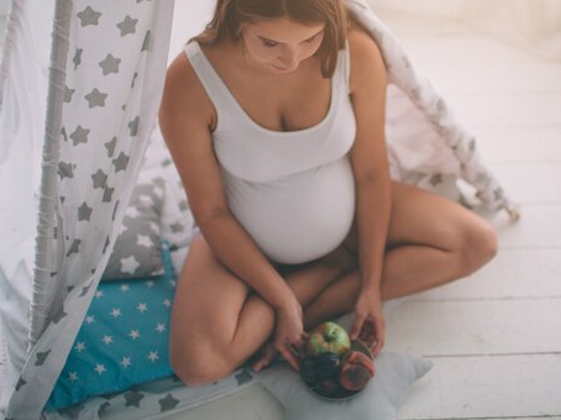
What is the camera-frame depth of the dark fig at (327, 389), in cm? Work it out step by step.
Edges: (312, 388), (338, 388)
Physical span across the line of sight: about 4.3 cm
Span in the image = 338 - 312 = 26 px
Focal length: about 690 px
Distance from the camera = focal length * physical span / span in the image = 690 * 4.3 / 26 = 114.1 cm
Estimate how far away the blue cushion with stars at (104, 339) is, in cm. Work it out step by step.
Edges: (166, 249), (46, 410)
Physical span across the line of sight: about 36.2 cm
Span in the image = sqrt((166 - 46)^2 + (410 - 249)^2) = 201 px
Distance from the camera = focal length * physical span / span in the image = 690 * 36.2 / 201 = 124.3 cm
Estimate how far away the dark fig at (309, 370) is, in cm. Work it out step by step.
Edges: (307, 358), (310, 387)
Physical span across the line of sight: about 4.9 cm
Span in the image = sqrt((310 - 307)^2 + (387 - 358)^2) = 29 px
Distance from the camera = focal length * physical span / span in the image = 690 * 4.9 / 29 = 116.6 cm
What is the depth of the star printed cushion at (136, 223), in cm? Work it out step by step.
Edges: (140, 178), (142, 278)
Physical span across the line of sight: about 20.3 cm
Span in the image = sqrt((142 - 140)^2 + (278 - 178)^2) = 100 px
Distance from the camera = focal length * physical span / span in the image = 690 * 20.3 / 100 = 140.1 cm
